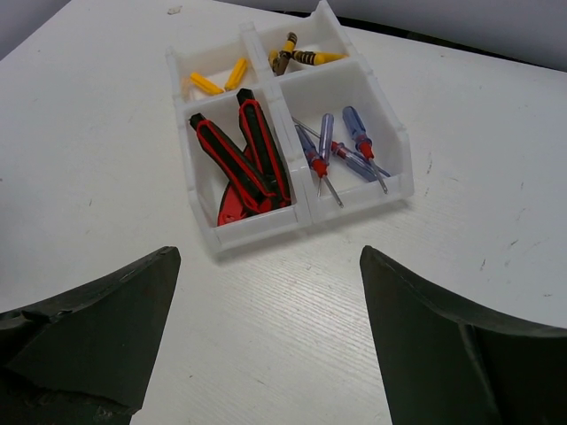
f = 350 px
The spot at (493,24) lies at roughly 49.7 centimetres from the camera.
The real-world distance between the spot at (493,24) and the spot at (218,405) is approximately 61.4 centimetres.
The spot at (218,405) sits 34.0 centimetres from the camera.
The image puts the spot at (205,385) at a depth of 35.1 centimetres.
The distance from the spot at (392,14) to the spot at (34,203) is 62.9 centimetres.
